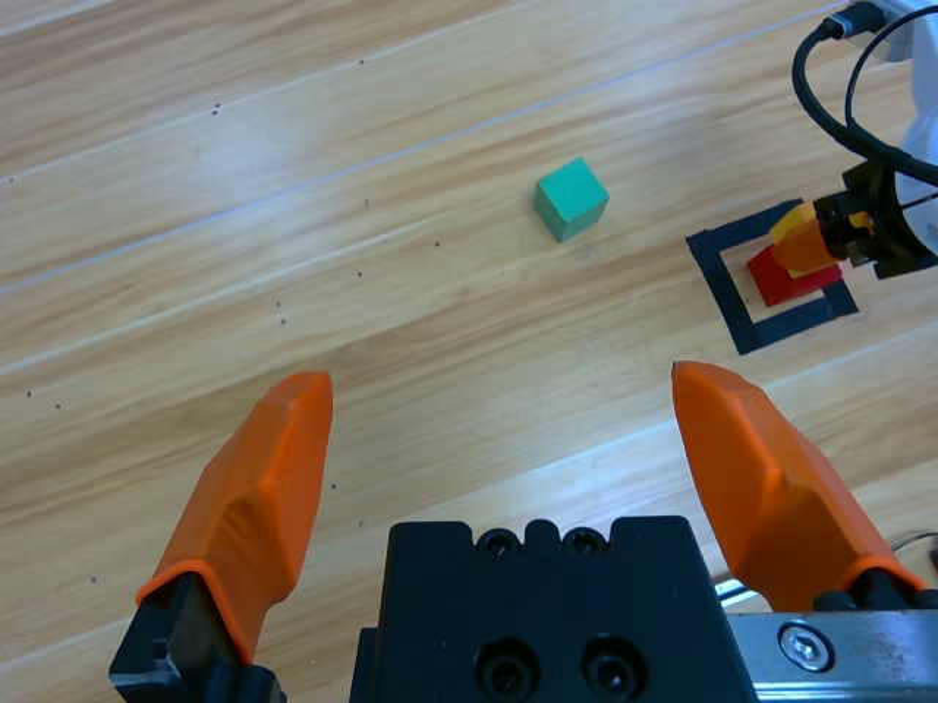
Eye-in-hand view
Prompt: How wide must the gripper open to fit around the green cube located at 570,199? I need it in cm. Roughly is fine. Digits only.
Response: 5

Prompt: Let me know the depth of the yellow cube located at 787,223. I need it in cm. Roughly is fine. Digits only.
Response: 37

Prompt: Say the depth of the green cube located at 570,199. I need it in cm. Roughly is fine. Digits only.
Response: 43

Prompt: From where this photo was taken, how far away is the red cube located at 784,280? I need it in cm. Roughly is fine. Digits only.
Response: 41

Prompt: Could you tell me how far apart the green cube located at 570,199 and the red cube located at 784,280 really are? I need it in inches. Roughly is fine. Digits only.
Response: 6

